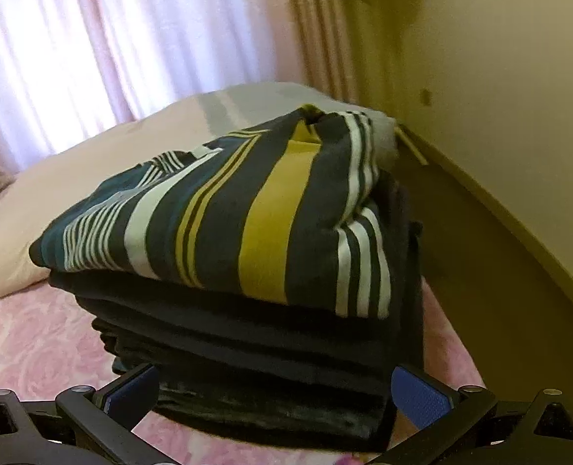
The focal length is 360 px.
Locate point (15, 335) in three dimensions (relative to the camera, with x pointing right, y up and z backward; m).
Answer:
(-0.575, -0.200, -0.611)

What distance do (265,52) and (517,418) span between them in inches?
72.48

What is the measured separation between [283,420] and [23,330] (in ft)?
2.002

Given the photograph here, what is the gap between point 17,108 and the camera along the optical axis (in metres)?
1.445

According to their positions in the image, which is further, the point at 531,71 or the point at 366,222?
the point at 531,71

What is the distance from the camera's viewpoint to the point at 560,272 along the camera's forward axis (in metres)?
1.074

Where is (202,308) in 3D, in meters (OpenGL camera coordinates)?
(-0.068, -0.061, -0.290)

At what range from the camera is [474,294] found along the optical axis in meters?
1.162

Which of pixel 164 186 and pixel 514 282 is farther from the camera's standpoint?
pixel 514 282

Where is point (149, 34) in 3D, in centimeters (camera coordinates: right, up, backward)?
(-60.8, 93.9, -145.9)

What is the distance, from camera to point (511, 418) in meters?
0.071

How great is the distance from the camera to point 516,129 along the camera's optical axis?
1.173 m

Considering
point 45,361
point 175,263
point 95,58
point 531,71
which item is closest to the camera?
point 175,263

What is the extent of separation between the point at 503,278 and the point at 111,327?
129.8cm

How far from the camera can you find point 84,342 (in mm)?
572

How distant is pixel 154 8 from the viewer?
1.397m

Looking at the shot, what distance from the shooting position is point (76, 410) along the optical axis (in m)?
0.069

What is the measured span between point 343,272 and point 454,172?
1.662 meters

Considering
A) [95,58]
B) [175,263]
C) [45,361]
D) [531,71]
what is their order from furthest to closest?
[95,58] > [531,71] > [45,361] > [175,263]

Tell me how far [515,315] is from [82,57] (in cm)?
208.2

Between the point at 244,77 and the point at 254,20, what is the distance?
292mm

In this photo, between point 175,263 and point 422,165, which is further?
point 422,165

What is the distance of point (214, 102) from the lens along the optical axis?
42.85 inches
